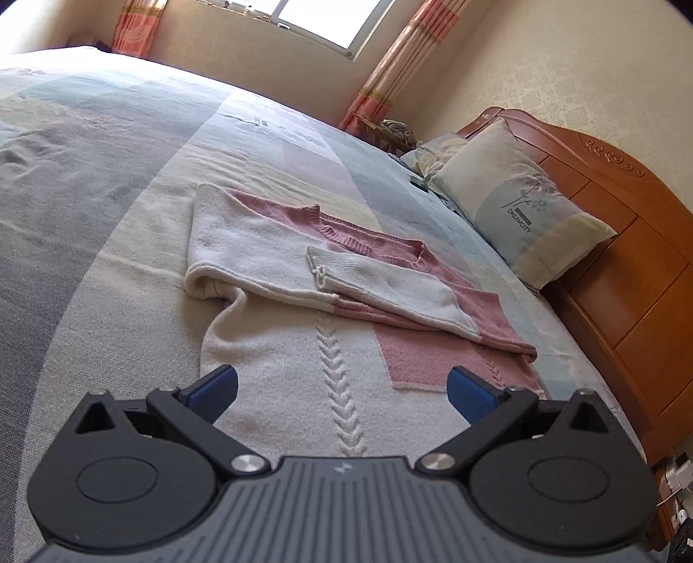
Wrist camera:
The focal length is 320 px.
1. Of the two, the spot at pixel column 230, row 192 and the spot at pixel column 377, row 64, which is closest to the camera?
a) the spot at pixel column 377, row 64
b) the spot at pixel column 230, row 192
b
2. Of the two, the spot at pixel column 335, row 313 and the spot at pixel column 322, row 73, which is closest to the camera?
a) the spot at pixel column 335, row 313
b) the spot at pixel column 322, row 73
a
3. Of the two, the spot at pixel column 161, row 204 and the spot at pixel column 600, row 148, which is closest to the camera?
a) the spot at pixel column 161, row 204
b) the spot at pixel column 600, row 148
a
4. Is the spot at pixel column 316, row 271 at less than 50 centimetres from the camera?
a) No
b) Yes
b
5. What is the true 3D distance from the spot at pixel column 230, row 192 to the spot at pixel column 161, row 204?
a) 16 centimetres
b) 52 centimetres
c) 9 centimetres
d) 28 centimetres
c
